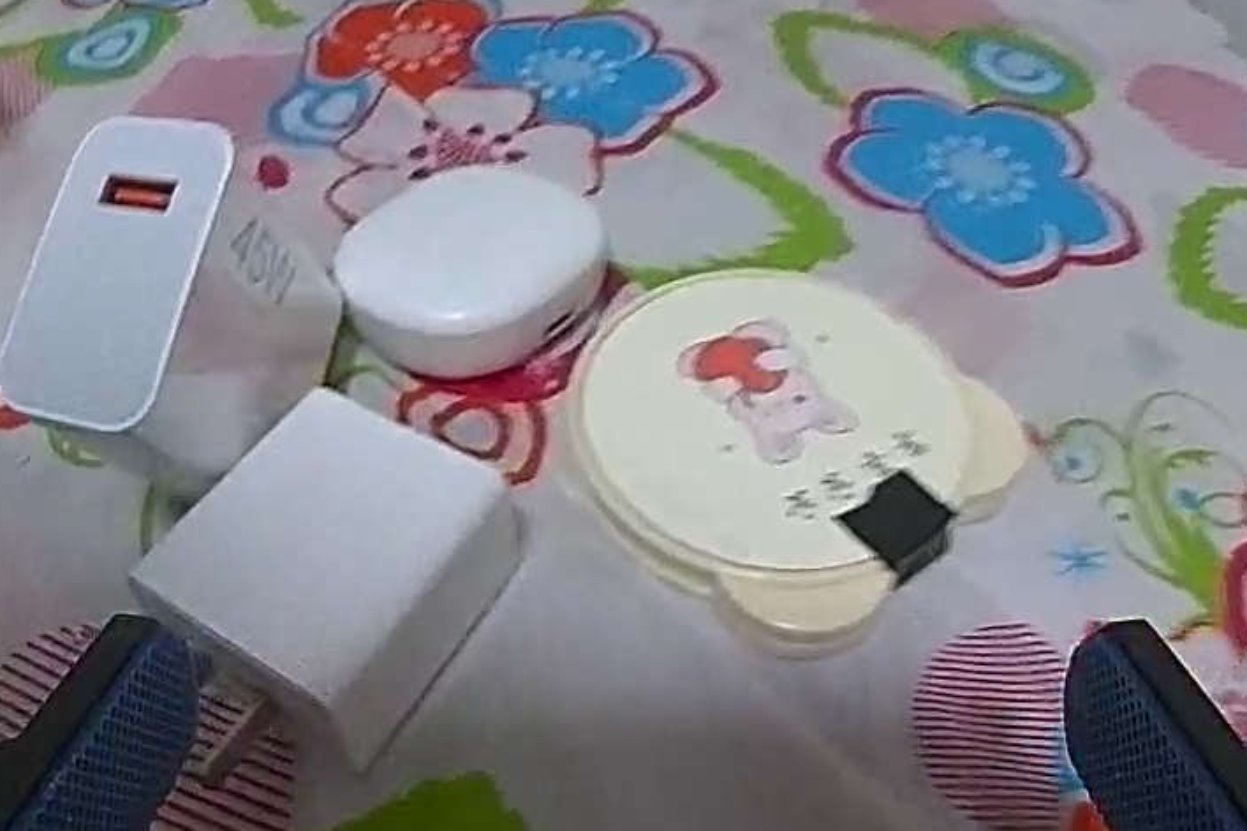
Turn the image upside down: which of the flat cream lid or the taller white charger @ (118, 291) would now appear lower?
the taller white charger
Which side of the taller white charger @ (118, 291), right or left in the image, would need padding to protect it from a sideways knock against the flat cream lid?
right
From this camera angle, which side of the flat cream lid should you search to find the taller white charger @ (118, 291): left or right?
left
